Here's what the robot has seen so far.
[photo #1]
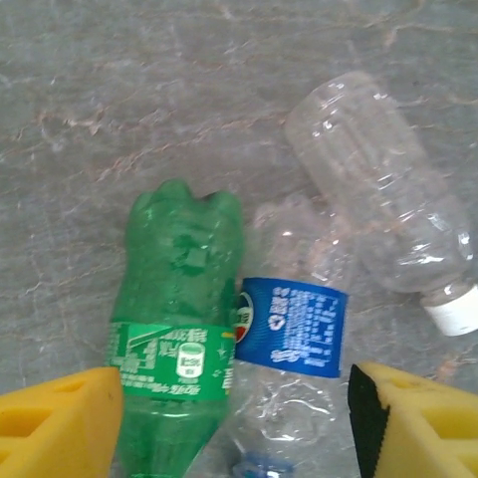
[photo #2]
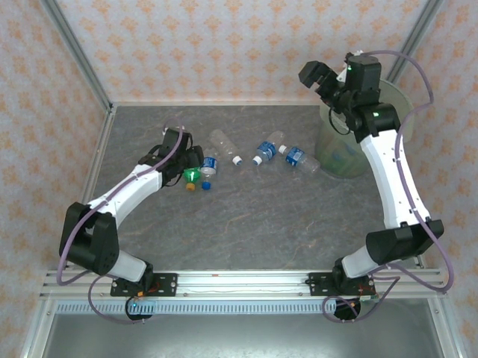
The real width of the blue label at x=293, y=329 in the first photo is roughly 46 mm.
